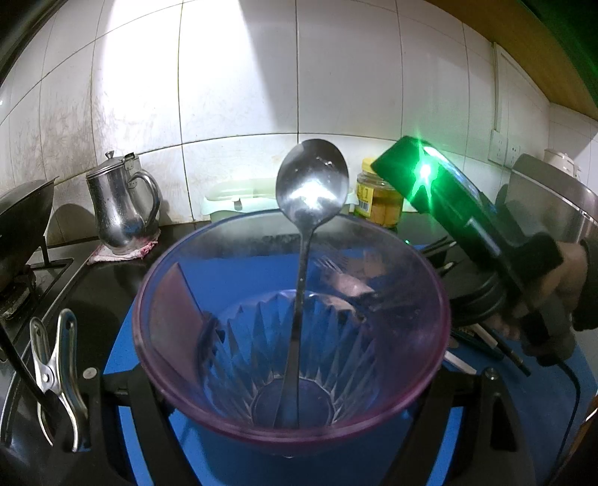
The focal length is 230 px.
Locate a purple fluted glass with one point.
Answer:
(292,321)

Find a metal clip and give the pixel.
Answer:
(56, 374)

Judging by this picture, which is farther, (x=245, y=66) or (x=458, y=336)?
(x=245, y=66)

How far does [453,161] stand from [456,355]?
0.45 meters

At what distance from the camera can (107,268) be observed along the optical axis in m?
0.28

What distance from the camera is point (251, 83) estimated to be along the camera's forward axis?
29.4cm

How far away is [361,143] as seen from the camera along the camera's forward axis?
0.37 m

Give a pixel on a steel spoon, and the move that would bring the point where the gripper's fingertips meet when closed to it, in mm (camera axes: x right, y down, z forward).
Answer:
(312,183), offset (10, -66, -36)

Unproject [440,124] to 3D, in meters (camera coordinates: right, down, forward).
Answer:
(0.319, -0.279, 0.347)

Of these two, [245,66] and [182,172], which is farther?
[182,172]

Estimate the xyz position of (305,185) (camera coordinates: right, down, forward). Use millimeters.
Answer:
(7, -30, 95)

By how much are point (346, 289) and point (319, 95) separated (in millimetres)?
356

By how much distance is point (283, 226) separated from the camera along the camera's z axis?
0.345ft

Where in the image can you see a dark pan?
(18, 224)

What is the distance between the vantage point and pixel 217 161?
1.176ft

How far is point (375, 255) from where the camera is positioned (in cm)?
9.5

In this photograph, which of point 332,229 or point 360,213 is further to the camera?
point 360,213

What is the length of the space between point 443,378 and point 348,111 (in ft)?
1.33

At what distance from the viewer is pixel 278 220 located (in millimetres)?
104

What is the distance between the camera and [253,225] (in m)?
0.10

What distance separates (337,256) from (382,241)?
22mm

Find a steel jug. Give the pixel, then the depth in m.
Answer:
[119,206], 0.272 m
